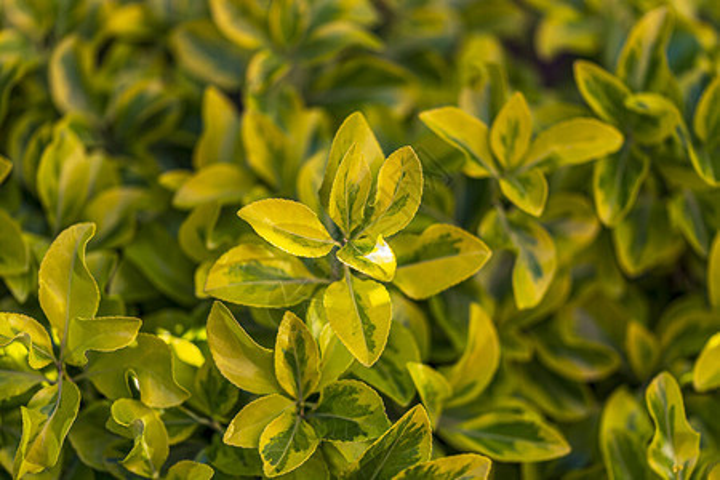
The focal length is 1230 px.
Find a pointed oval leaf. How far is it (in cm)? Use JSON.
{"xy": [508, 437], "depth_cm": 44.8}
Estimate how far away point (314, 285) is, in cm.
41.8
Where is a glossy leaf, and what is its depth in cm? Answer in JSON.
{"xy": [288, 226], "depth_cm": 39.7}
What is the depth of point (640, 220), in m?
0.513
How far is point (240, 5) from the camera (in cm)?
53.6
